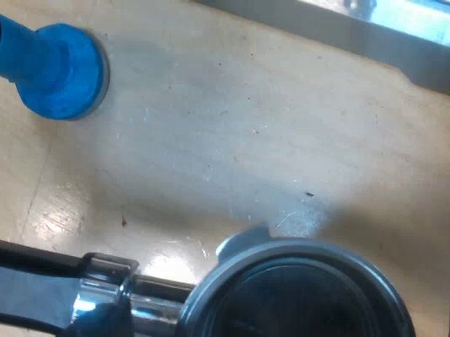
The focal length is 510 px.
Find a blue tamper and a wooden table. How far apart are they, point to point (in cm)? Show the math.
Blue tamper: at (60, 71), depth ≈ 26.0 cm
Wooden table: at (254, 143), depth ≈ 26.8 cm
Difference across the image ≈ 10.3 cm
Depth difference = 26.8 − 26.0 = 0.8 cm
Straight-line distance = √(difference across the image² + depth difference²) = √(10.3² + 0.8²) = 10.3 cm
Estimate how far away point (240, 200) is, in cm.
26.9
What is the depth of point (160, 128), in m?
0.278
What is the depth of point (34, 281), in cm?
13.8
